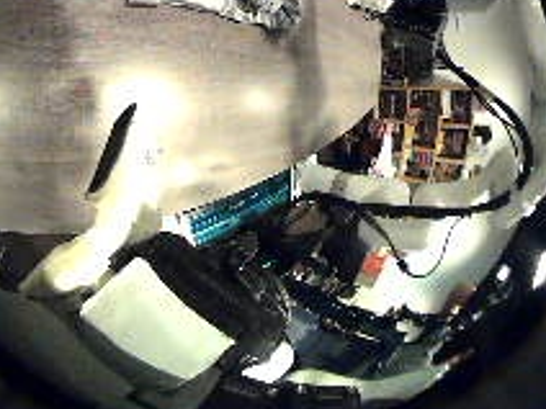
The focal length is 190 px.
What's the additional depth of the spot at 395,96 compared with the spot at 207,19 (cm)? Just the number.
184.8
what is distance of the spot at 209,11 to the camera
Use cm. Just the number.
15.1
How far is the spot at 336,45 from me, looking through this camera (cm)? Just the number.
39.9
